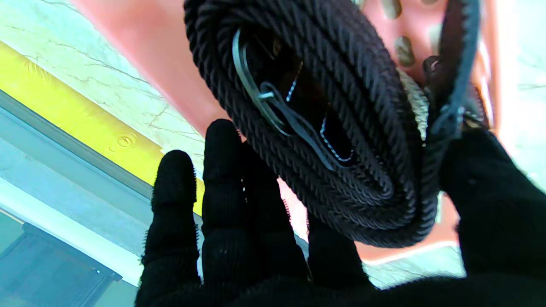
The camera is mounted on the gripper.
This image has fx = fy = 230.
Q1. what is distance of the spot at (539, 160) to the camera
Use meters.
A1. 0.140 meters

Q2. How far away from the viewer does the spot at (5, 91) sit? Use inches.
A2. 12.3 inches

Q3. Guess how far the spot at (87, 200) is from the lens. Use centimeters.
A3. 30.8 centimeters

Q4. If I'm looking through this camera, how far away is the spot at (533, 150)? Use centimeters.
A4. 13.6 centimeters

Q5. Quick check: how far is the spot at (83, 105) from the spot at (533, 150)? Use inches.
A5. 19.8 inches

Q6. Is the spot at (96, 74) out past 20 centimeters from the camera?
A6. yes

